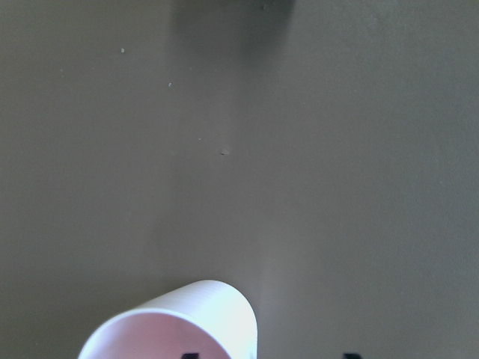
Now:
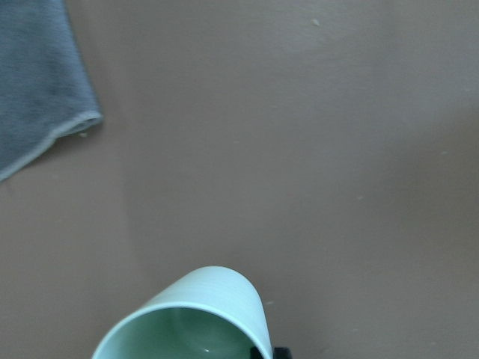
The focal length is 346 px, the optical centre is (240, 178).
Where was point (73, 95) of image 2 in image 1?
out of view
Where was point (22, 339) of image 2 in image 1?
out of view
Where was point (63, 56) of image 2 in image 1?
out of view
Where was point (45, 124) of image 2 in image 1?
out of view
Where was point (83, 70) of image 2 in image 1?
out of view
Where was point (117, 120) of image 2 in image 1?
out of view
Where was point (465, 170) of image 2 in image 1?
out of view
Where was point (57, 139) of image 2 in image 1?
out of view
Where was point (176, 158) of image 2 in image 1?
out of view
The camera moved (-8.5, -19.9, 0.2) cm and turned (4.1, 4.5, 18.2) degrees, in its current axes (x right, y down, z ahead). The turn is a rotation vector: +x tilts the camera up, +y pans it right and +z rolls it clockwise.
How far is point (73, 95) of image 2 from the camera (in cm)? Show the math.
Match in image 1: out of view, so can't triangulate
Estimated depth ≈ 23.5 cm
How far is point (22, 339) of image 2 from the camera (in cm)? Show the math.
Match in image 1: out of view, so can't triangulate
Estimated depth ≈ 25.0 cm
